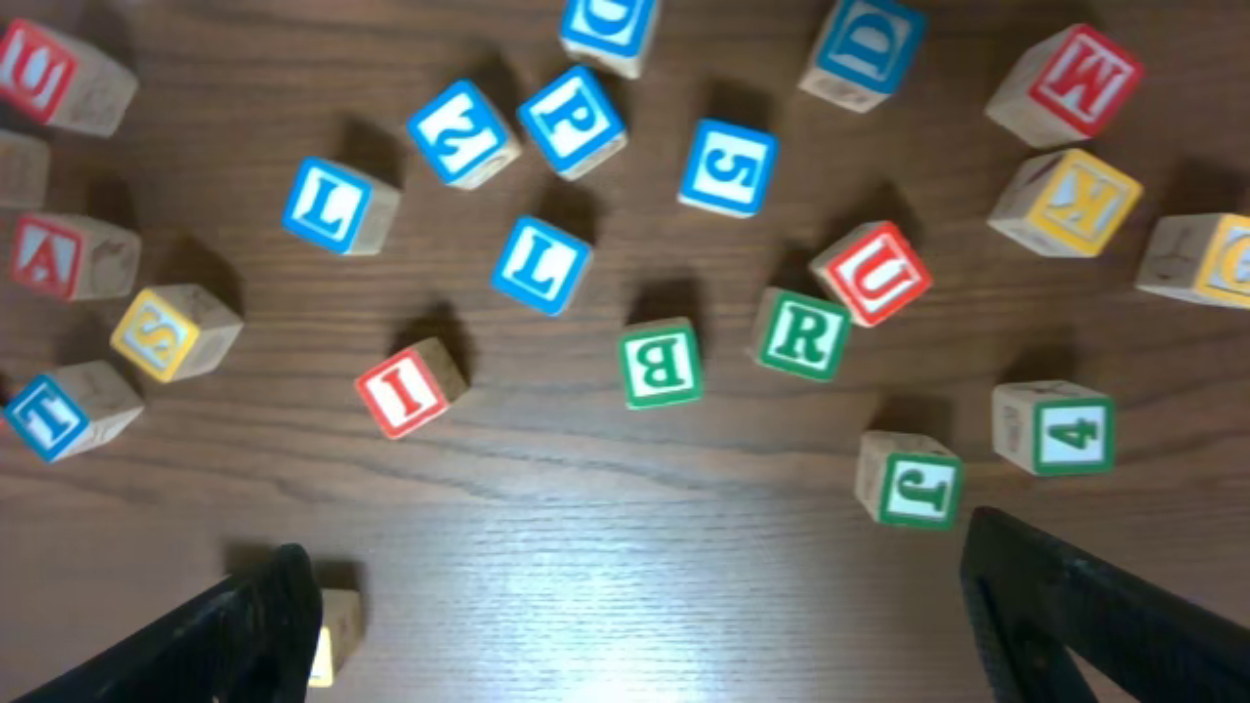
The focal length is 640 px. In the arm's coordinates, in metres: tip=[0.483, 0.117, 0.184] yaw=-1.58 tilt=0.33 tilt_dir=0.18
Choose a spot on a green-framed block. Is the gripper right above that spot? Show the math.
Green-framed block: at (661, 370)
Going straight down, the gripper lands at: (646, 396)
Error right in the picture ≈ 0.005 m
Error up in the picture ≈ 0.011 m
Picture right, in the arm's axes = (cos(yaw), sin(yaw)) = (cos(-1.58), sin(-1.58)) = (-0.009, -1.000)
Picture up, in the arm's axes = (-sin(yaw), cos(yaw)) = (1.000, -0.009)
Move = error right × picture right + error up × picture up = 0.005 × (-0.009, -1.000) + 0.011 × (1.000, -0.009) = (0.011, -0.005) m
Target = tip + move = (0.483, 0.117) + (0.011, -0.005) = (0.494, 0.112) m
Length of the move = √(0.011² + (-0.005)²) = 0.012 m
Lined up (within 0.02 m)? 0.012 < 0.02, so yes
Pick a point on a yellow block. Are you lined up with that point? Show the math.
Yellow block: at (1086, 198)
Going straight down, the gripper lands at: (646, 396)
Error right in the picture ≈ 0.160 m
Error up in the picture ≈ 0.077 m
Picture right, in the arm's axes = (cos(yaw), sin(yaw)) = (cos(-1.58), sin(-1.58)) = (-0.009, -1.000)
Picture up, in the arm's axes = (-sin(yaw), cos(yaw)) = (1.000, -0.009)
Move = error right × picture right + error up × picture up = 0.160 × (-0.009, -1.000) + 0.077 × (1.000, -0.009) = (0.076, -0.161) m
Target = tip + move = (0.483, 0.117) + (0.076, -0.161) = (0.559, -0.044) m
Length of the move = √(0.076² + (-0.161)²) = 0.178 m
Lined up (within 0.02 m)? 0.178 ≥ 0.02, so no
